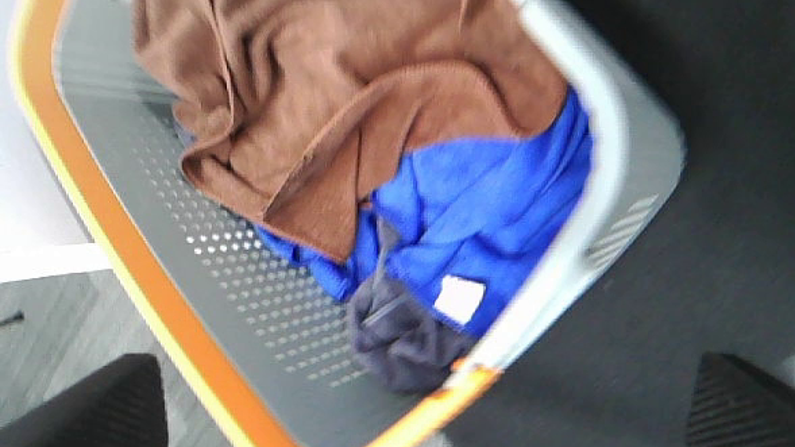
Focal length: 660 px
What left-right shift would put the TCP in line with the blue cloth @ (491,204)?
Right by 0.040 meters.

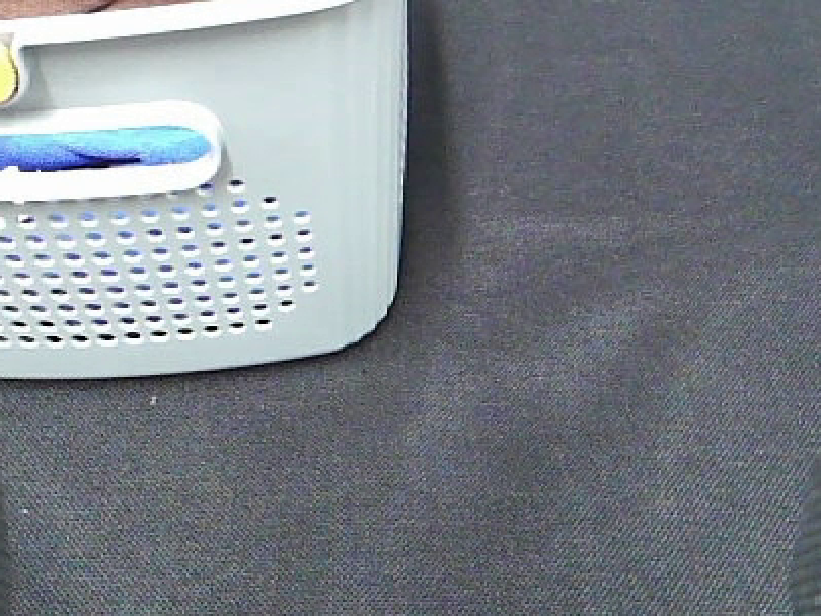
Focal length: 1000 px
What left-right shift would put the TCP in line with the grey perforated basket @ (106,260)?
Left by 0.103 meters.

